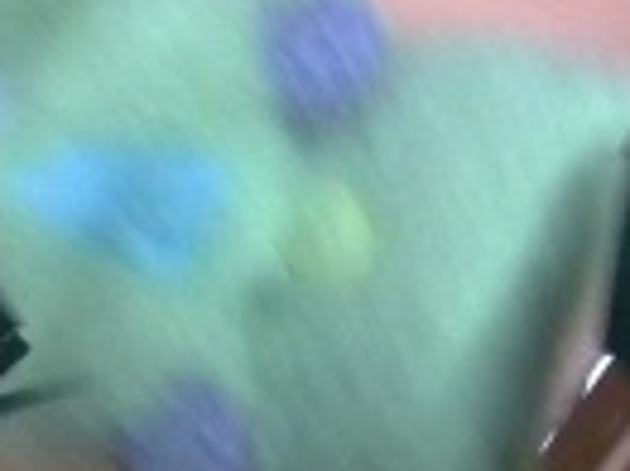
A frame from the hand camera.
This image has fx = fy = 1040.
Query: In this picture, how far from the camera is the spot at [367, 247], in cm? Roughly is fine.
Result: 12 cm
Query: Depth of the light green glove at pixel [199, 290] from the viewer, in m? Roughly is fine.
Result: 0.12 m
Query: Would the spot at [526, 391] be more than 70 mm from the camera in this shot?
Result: yes
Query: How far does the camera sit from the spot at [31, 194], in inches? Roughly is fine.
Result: 4 in
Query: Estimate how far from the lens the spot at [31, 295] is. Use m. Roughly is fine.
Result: 0.11 m
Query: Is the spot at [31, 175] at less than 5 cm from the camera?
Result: no
